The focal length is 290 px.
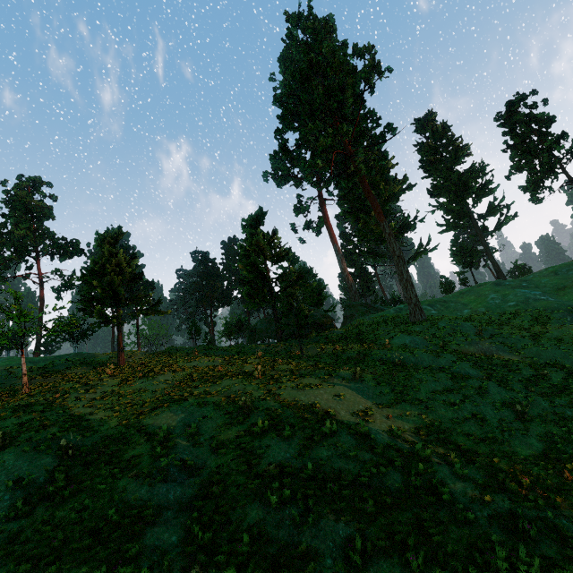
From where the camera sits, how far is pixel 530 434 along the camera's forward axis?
12.7m

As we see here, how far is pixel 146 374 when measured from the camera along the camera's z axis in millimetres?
18953

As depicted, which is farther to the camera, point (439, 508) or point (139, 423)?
point (139, 423)

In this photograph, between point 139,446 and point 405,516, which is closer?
point 405,516

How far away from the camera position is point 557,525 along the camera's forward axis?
24.8 feet

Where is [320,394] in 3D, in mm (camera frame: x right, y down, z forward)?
(1814, 5678, 15078)

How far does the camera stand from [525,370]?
763 inches

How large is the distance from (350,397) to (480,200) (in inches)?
2229

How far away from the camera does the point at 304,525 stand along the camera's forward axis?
287 inches

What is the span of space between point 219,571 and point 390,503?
4.71 metres

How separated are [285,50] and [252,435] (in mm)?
74960

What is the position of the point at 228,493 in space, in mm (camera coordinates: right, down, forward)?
(-1749, 6279, 8680)

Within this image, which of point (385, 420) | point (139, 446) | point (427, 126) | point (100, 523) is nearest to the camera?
point (100, 523)

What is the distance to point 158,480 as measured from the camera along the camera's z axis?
29.2 feet

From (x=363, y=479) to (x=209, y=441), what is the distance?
19.8 feet

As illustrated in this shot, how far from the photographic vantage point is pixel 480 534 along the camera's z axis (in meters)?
7.06

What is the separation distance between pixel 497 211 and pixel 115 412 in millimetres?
65415

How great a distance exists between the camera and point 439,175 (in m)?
56.6

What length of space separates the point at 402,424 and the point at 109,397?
1535 cm

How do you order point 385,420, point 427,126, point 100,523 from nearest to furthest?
point 100,523 < point 385,420 < point 427,126

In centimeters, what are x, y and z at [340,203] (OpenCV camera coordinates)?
(1318, -2014, 6969)

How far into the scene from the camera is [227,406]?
45.2ft

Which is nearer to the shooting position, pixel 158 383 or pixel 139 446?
pixel 139 446
